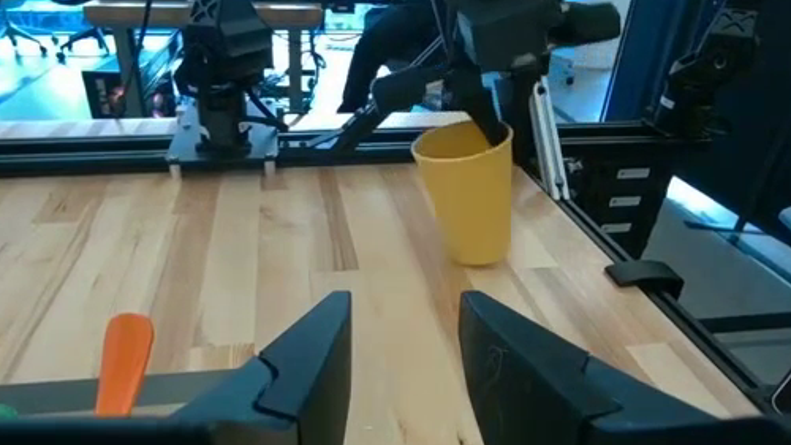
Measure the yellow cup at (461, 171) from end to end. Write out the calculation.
Physical size ≈ 12.2 cm
Edge pixels: (459, 263), (463, 120)
Apparent size = √((463 − 459)² + (263 − 120)²) = 143 px
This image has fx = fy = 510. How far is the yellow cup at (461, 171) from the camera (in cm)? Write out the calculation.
Distance = focal length × physical size ÷ apparent size = 510 × 12.2 ÷ 143 = 43.5 cm
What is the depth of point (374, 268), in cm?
44.4
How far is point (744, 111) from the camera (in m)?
2.063
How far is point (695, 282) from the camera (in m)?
1.817
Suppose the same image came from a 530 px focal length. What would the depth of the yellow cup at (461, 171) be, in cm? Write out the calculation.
Distance = focal length × physical size ÷ apparent size = 530 × 12.2 ÷ 143 = 45.2 cm
